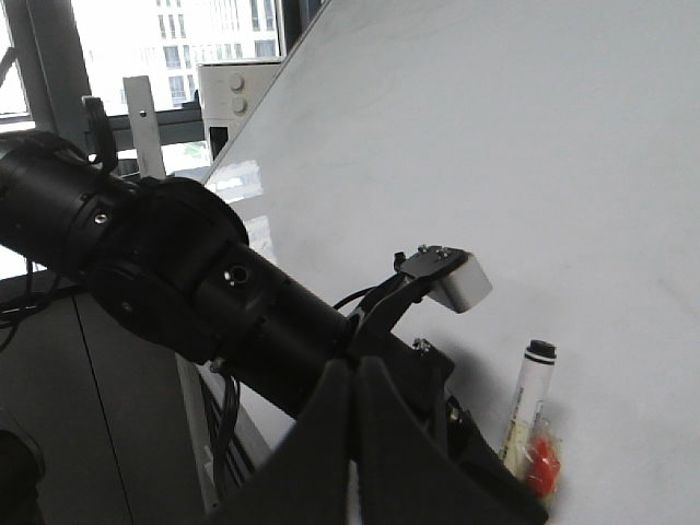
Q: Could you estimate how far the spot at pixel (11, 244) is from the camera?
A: About 24.8 centimetres.
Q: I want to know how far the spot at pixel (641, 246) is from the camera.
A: About 32.8 centimetres.
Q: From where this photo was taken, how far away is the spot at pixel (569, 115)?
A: About 41.7 centimetres.
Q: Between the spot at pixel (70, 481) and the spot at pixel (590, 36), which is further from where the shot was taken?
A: The spot at pixel (70, 481).
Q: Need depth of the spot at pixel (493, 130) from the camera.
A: About 47.0 centimetres.
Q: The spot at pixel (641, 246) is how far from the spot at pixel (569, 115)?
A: About 13.6 centimetres.
